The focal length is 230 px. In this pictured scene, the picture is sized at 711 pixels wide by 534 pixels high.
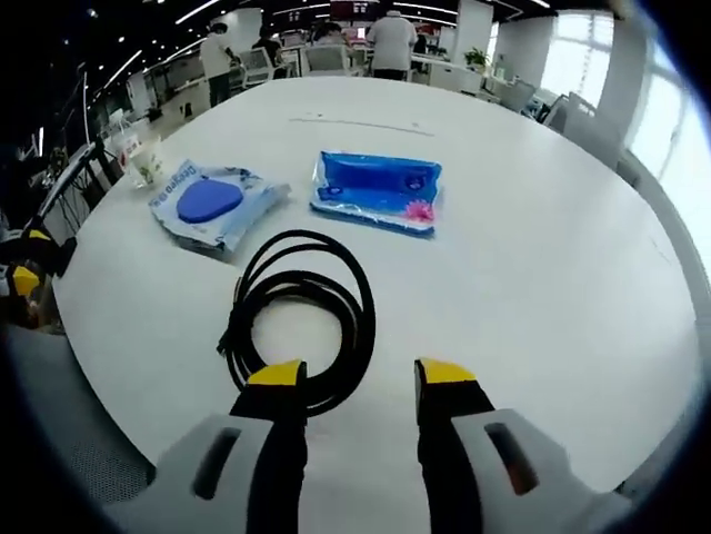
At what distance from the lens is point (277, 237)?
218 mm

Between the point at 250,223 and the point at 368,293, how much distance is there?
0.139 meters

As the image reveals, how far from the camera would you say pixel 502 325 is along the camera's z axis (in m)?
0.166

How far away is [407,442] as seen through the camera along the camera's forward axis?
0.385 feet

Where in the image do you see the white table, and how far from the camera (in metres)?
[533,256], 0.213 metres

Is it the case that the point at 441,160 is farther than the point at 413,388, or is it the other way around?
the point at 441,160

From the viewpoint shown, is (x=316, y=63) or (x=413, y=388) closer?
(x=413, y=388)

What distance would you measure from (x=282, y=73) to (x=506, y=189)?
3.055m

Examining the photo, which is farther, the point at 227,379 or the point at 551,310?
the point at 551,310

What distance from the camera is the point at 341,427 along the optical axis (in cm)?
12.4

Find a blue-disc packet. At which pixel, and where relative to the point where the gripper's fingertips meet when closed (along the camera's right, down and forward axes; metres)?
(211, 206), offset (-0.184, -0.122, 0.103)

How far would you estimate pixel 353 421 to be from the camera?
12.7 centimetres

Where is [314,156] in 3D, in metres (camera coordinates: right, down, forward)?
(-0.065, -0.156, 0.313)

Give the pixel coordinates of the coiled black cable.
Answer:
(302, 323)

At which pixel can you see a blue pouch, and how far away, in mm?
[376, 190], 247 mm

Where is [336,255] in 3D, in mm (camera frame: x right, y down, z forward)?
(-21, -7, 207)

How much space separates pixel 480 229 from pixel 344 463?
249 millimetres

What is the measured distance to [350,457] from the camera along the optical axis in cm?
11.1

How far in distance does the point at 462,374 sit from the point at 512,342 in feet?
0.370

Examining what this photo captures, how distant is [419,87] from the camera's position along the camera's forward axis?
686 millimetres

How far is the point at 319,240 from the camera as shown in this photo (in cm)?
21.6
